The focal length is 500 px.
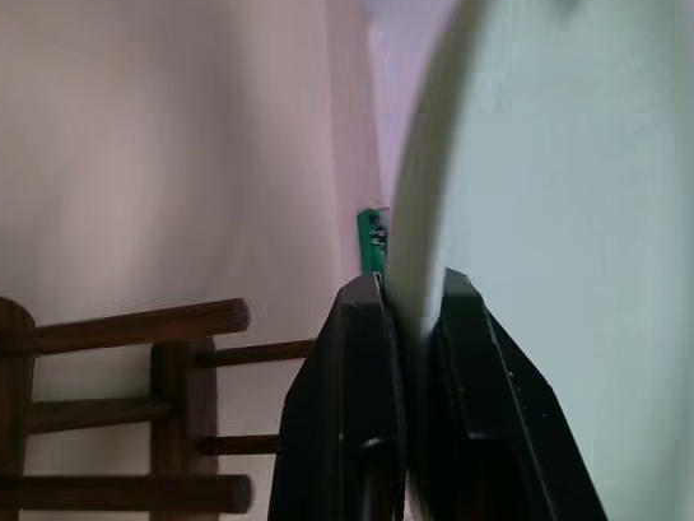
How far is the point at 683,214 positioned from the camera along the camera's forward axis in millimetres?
185

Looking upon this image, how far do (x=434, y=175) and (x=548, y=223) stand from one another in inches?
3.53

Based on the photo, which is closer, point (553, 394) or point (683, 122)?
point (553, 394)

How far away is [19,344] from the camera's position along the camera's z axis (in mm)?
141

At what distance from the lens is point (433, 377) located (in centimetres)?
6.9

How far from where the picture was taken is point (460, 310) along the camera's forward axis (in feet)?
0.235

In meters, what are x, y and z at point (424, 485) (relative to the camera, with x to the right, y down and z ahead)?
(0.011, 0.031, 0.069)

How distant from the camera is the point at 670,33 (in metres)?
0.162

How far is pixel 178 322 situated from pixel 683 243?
18.1 centimetres

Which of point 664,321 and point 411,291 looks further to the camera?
point 664,321

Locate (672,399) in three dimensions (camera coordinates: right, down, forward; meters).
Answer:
(0.120, 0.051, 0.184)

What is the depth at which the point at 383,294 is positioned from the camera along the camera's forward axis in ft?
0.251

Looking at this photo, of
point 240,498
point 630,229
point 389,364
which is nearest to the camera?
point 389,364

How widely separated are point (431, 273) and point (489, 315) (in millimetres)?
11

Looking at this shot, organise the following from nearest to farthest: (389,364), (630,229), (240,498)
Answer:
(389,364) → (240,498) → (630,229)

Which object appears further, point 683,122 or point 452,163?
point 683,122

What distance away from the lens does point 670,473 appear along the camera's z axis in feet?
0.573

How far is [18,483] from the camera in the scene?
0.134 metres

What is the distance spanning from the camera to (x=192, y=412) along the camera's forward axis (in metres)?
0.226

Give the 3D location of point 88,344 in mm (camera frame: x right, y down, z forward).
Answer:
(-72, 23, 138)

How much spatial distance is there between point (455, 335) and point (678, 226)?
161 mm

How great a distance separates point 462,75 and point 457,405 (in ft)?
0.143

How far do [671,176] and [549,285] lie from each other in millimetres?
75
